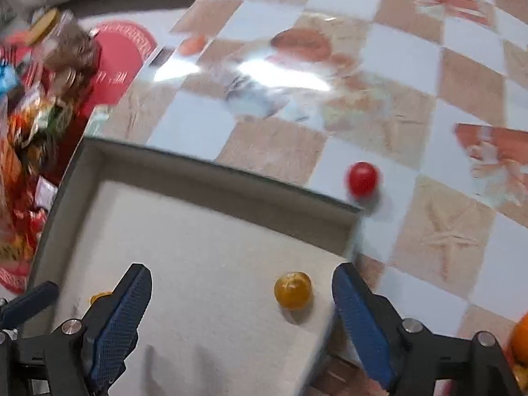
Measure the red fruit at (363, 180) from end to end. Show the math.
True span ≈ 2.2 cm
Edges: (363, 161), (363, 199)
Apparent span = 199 - 161 = 38 px
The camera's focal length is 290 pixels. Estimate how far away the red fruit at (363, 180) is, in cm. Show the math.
Distance from the camera = focal length × true span / apparent span = 290 × 2.2 / 38 = 16.8 cm
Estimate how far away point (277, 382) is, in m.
0.14
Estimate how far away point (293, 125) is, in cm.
19.2
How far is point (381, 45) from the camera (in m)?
0.19
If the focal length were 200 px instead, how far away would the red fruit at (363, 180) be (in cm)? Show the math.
Distance from the camera = focal length × true span / apparent span = 200 × 2.2 / 38 = 11.6 cm
